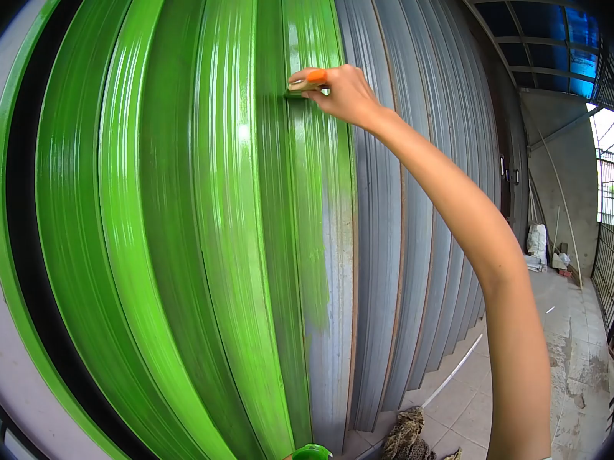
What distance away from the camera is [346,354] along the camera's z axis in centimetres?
46.3

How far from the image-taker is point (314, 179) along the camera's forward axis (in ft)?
1.317

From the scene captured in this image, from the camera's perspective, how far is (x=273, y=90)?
0.335m

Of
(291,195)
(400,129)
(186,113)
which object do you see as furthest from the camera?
(291,195)

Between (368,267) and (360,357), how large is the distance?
27.7cm

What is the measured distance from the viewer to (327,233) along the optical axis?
41.9 centimetres

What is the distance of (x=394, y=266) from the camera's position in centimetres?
51.4

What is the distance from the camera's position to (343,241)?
1.382 ft

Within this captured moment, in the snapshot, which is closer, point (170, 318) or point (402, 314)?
point (170, 318)

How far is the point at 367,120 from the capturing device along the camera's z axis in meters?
0.258

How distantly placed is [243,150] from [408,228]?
47.4 centimetres

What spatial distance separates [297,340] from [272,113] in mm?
417

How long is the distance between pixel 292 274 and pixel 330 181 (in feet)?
0.579

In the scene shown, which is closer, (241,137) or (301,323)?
(241,137)

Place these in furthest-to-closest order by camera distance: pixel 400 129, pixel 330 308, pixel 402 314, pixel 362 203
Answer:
1. pixel 402 314
2. pixel 362 203
3. pixel 330 308
4. pixel 400 129

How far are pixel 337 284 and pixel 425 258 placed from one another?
1.073ft

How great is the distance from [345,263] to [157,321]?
0.328 metres

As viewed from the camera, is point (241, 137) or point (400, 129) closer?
point (400, 129)

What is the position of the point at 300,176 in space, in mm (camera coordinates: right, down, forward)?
(-11, -91, 400)

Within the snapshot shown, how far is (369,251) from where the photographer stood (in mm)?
525

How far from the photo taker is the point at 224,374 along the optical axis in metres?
0.364

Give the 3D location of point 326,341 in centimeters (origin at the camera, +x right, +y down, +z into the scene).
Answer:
(4.2, 23.1, 45.4)

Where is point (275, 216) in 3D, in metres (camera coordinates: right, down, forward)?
(-0.048, -0.020, 0.355)
